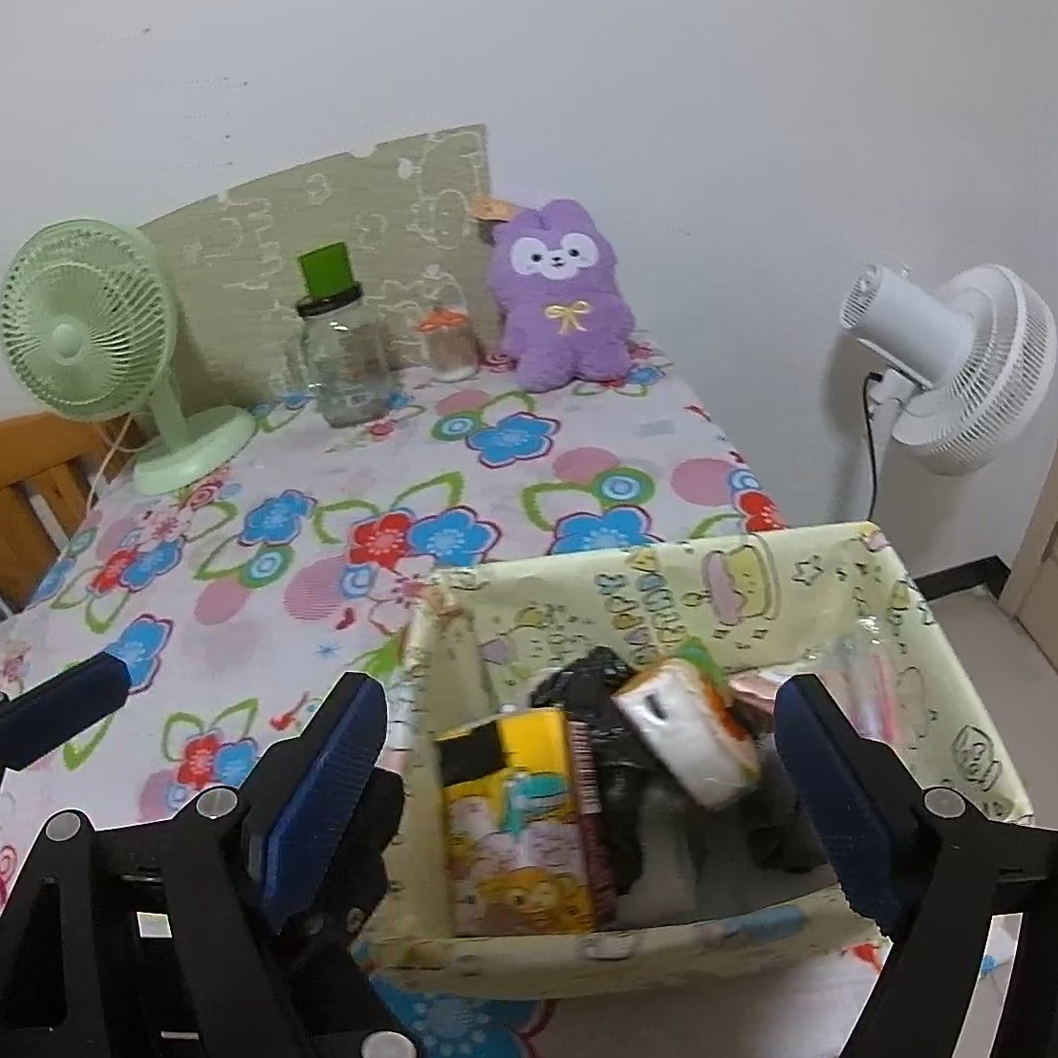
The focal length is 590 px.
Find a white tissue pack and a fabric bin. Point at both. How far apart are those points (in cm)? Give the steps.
White tissue pack: pixel (689, 732), depth ~ 18.2 cm
Fabric bin: pixel (947, 694), depth ~ 16.6 cm
Offset across the image ~ 9.0 cm
Depth offset = 18.2 - 16.6 = 1.6 cm
Distance = sqrt(offset across the image**2 + depth offset**2) = sqrt(9.0**2 + 1.6**2) = 9.1 cm
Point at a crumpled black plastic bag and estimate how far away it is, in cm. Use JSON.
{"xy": [584, 684], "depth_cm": 21.3}
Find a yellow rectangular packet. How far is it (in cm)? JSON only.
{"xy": [517, 818], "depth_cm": 16.4}
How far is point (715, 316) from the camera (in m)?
0.720
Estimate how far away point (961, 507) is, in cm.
101.3
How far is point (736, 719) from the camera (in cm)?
19.4
